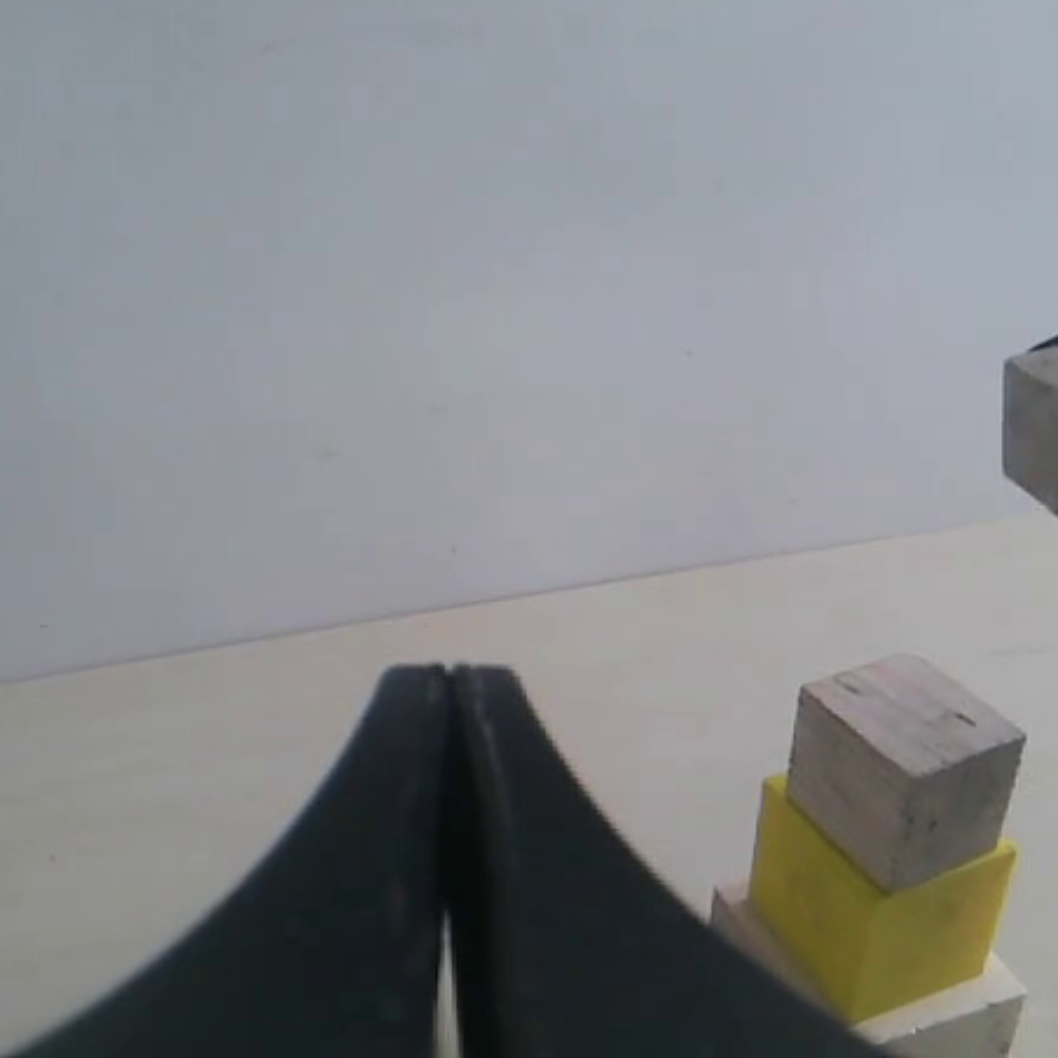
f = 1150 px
1. Where should a robot be, right or left of the yellow cube at column 881, row 951, to push it away from the side edge of the picture it's nearest?
Right.
2. In a 1x2 grid whose cells are indexed by decreasing x, which cell contains the top small cube at column 902, row 759, column 1 or column 0?
Column 0.
3. Starting at the middle of the photo, does the path to the top small cube at column 902, row 759 head towards or away from the right border?
Towards.
4. Would a person facing the camera need to reach to their right to get the yellow cube at column 881, row 951?
No.
